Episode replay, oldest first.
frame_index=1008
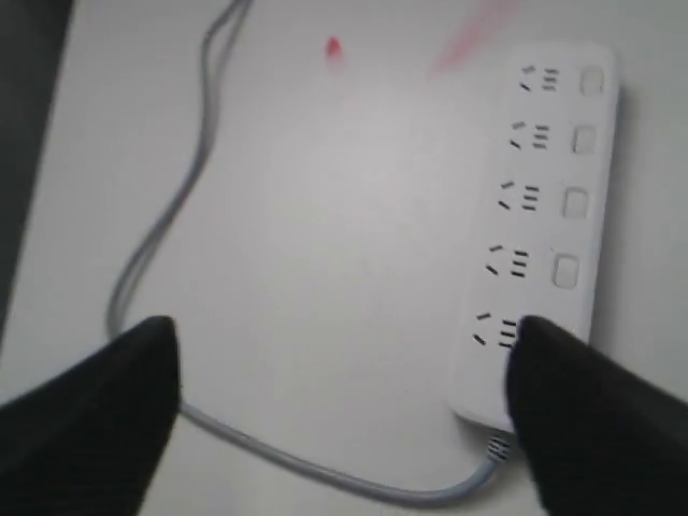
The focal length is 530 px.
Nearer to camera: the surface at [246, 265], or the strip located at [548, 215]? the strip located at [548, 215]
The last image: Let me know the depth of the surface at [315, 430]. about 13.4in
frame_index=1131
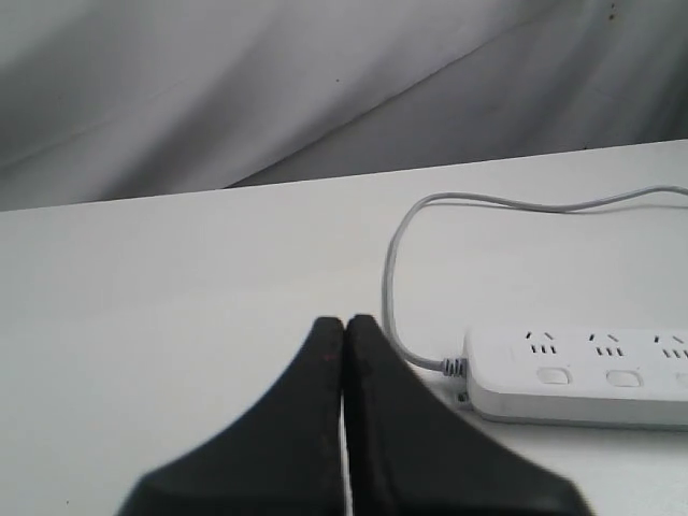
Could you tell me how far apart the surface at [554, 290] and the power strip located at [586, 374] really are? about 5.4in
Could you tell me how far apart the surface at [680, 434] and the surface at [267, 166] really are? about 31.6in
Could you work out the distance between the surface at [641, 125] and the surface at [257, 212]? about 36.1in
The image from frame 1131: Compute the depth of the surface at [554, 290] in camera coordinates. about 18.0in
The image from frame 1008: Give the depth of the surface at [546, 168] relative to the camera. about 12.8in
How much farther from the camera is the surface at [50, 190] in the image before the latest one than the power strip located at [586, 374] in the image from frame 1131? 7.0in
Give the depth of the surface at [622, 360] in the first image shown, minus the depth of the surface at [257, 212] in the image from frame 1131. -13.1in
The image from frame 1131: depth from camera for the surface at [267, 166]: about 39.2in
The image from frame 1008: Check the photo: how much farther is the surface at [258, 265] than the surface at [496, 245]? about 3.3in
